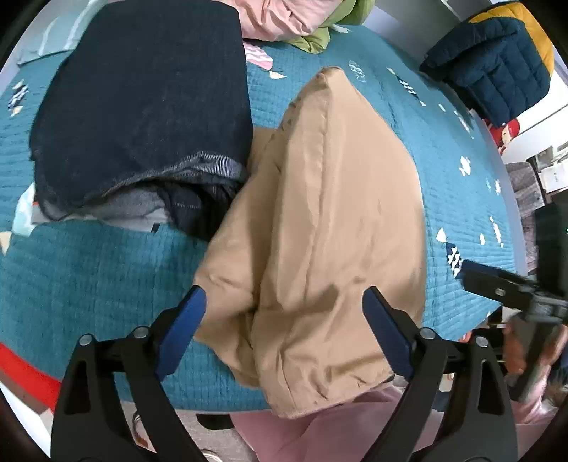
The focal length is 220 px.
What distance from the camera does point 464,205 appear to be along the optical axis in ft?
1.446

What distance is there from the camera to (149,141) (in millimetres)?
130

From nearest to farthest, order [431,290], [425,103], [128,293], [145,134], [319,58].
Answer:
1. [145,134]
2. [128,293]
3. [431,290]
4. [319,58]
5. [425,103]

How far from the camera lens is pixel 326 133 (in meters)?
0.131

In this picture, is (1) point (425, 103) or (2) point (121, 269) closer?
(2) point (121, 269)

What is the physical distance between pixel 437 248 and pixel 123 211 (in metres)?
0.471

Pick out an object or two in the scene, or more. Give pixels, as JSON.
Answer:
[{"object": "tan garment", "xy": [329, 227]}, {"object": "navy quilted jacket", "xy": [497, 60]}, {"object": "teal quilted bedspread", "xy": [88, 284]}]

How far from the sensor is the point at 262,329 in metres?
0.139

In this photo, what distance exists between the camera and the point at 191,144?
0.469ft

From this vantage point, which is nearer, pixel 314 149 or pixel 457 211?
pixel 314 149

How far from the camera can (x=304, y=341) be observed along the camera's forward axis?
12.9cm

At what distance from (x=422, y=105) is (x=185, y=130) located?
2.360ft

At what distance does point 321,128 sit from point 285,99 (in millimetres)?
210

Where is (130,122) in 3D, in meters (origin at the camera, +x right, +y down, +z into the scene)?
(-0.122, -0.085, 0.125)

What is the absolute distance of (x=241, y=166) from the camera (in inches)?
6.35

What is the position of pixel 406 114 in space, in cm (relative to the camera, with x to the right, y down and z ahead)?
(30.9, -29.1, 43.6)

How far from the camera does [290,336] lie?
132mm

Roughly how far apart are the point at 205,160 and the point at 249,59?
0.284 meters
